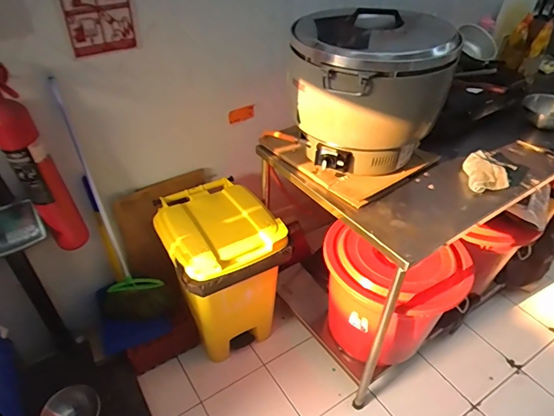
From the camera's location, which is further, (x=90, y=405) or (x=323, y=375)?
(x=323, y=375)

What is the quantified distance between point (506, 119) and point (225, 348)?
139.7 cm

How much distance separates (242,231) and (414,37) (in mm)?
1168

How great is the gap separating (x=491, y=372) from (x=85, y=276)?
1.66m

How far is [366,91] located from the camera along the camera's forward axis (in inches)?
41.50

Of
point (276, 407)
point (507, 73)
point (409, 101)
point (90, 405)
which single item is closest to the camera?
point (409, 101)

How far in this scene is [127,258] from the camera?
1521 mm

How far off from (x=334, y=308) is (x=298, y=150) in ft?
1.98

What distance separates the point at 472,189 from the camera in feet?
4.22

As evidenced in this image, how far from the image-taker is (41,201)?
3.861 feet

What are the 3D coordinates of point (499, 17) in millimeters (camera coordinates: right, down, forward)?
(961, -822, 1872)

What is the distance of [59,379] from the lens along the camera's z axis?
1.38 meters

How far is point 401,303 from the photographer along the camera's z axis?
50.88 inches

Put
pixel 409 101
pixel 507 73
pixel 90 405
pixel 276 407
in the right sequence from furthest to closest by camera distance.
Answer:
pixel 507 73 > pixel 276 407 > pixel 90 405 > pixel 409 101

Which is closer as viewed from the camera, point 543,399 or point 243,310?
point 243,310

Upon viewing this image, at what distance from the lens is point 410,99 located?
3.621ft

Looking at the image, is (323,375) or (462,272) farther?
(323,375)

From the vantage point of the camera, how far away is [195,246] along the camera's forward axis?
1.32 m

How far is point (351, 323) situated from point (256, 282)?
36.4cm

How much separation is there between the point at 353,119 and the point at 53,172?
861 millimetres

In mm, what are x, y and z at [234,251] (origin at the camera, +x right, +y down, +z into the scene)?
(-139, 143, 1337)

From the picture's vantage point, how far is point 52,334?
1407 mm

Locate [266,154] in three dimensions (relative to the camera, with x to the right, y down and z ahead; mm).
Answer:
(-38, -186, 1453)
